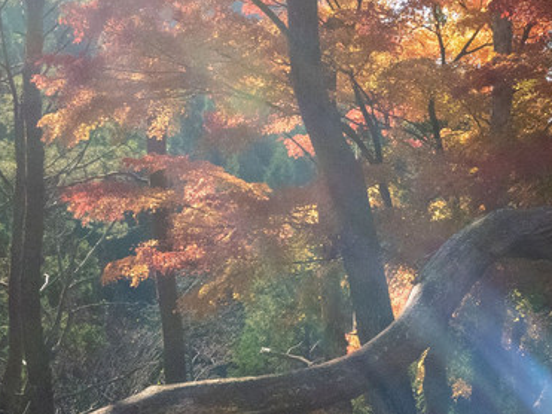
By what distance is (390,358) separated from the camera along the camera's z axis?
6469mm

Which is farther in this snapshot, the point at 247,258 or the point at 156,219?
the point at 156,219

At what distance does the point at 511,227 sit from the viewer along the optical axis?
8123 mm

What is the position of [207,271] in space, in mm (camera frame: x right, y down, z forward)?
(-975, 955, 14393)

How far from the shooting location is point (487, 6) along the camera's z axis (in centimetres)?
1169

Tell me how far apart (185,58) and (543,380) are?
6745 millimetres

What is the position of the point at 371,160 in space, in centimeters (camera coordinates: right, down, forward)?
(147, -71, 1480)

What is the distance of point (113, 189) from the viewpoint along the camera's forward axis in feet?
49.2

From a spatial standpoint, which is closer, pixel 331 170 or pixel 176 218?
pixel 331 170

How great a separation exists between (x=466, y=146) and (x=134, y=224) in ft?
66.6

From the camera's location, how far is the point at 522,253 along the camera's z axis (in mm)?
8353

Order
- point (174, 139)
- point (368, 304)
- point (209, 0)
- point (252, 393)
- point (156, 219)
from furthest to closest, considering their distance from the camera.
point (174, 139), point (156, 219), point (209, 0), point (368, 304), point (252, 393)

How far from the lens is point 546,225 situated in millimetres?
8302

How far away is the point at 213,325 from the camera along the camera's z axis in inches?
1171

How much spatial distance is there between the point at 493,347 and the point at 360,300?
9.07 ft

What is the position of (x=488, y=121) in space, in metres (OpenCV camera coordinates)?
(2.79, -1.12, 12.56)

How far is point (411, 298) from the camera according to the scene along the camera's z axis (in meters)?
7.24

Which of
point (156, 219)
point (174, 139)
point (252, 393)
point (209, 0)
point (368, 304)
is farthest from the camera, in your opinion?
point (174, 139)

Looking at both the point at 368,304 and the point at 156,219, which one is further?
the point at 156,219

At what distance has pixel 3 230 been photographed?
27035 millimetres

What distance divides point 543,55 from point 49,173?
17.0 meters

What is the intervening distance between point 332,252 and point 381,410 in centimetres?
255

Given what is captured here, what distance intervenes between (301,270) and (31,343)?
4844 millimetres
